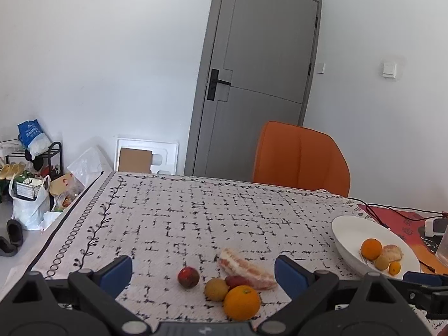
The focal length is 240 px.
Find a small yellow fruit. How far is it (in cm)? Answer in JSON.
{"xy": [395, 267], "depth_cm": 30.6}
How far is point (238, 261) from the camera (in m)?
0.294
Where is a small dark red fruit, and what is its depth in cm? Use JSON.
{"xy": [188, 277], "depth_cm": 25.7}
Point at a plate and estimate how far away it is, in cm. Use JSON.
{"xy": [351, 231], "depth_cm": 41.3}
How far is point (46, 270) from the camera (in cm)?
23.2
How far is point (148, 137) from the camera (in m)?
1.700
